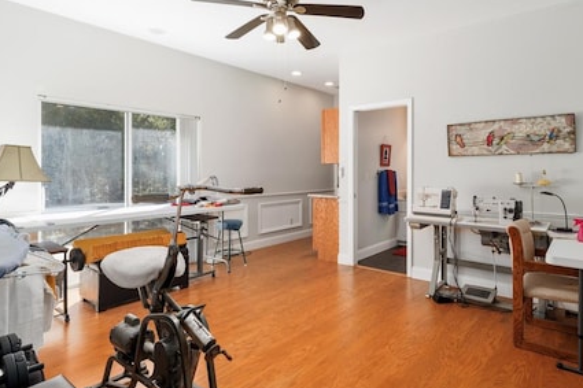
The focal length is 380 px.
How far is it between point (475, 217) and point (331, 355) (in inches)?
74.7

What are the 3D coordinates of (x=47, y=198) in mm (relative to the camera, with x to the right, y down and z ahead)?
(-2439, 27, 3967)

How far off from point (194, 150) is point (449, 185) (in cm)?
333

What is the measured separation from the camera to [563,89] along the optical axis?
3.16 meters

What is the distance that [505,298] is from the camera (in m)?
3.52

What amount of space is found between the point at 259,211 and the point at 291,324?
3.03 m

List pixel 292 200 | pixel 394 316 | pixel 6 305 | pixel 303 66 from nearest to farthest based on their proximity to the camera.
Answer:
pixel 6 305 → pixel 394 316 → pixel 303 66 → pixel 292 200

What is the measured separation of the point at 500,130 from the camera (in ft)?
11.5

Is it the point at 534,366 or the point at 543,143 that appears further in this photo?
the point at 543,143

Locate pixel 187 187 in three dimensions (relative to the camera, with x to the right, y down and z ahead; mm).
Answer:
(-522, -41, 1954)

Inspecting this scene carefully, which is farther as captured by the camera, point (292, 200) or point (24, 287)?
point (292, 200)

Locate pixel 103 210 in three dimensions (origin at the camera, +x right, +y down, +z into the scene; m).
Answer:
(-2.00, 0.16, 4.19)

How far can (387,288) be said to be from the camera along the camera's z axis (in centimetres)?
389

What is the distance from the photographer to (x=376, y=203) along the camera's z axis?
557 cm

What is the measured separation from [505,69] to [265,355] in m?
3.34

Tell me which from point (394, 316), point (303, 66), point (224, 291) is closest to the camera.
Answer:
point (394, 316)

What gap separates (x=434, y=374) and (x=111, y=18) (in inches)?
167

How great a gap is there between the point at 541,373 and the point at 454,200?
161 cm

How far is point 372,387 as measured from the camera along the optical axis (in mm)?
2201

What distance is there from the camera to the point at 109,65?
4288mm

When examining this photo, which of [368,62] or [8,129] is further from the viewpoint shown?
[368,62]

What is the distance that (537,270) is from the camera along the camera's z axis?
250cm

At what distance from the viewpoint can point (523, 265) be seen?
2.54 metres
